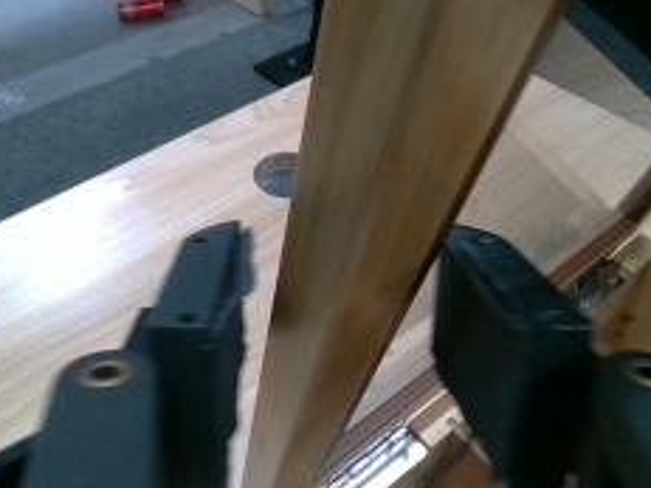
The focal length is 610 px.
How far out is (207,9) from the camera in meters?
1.986

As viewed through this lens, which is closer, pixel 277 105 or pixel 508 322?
pixel 508 322

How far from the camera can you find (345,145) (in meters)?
0.072

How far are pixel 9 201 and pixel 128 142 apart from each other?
1.039 feet

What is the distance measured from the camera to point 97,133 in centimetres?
150.1

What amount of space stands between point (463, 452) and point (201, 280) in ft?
0.585

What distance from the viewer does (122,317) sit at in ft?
1.116

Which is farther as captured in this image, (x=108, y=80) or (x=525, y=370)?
(x=108, y=80)

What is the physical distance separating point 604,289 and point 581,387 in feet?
0.740

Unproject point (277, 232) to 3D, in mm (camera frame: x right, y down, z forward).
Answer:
(-31, -7, 393)

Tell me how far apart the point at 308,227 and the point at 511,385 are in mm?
33

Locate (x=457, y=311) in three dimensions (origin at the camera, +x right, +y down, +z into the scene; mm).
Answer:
(19, 10, 92)

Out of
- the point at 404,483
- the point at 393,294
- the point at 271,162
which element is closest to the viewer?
the point at 393,294

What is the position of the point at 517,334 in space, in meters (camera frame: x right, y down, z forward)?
(0.023, 0.011, 0.076)

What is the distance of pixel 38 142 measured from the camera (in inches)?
57.59

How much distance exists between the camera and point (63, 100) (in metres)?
1.592

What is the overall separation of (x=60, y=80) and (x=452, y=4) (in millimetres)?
1821

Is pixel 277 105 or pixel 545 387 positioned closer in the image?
pixel 545 387

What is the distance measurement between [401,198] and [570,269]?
231 millimetres

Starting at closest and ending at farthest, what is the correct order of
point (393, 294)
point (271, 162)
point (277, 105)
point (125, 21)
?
point (393, 294) → point (271, 162) → point (277, 105) → point (125, 21)

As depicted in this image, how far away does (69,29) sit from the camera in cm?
185.1

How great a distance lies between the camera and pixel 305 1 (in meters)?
2.059

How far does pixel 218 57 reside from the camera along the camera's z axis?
1780mm
